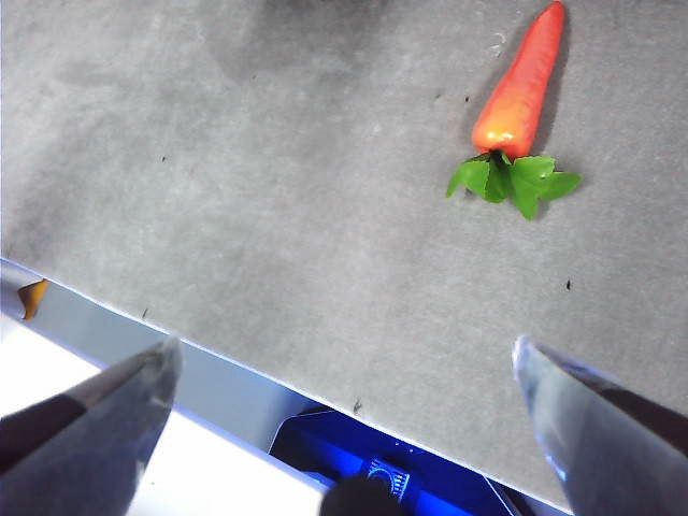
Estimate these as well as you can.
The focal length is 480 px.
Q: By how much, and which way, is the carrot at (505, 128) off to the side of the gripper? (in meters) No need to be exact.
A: right by 0.10 meters
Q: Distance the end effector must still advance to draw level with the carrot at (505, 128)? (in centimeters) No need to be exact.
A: 22 centimeters
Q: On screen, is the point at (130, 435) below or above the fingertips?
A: below
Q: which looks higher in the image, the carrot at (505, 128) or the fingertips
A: the carrot at (505, 128)
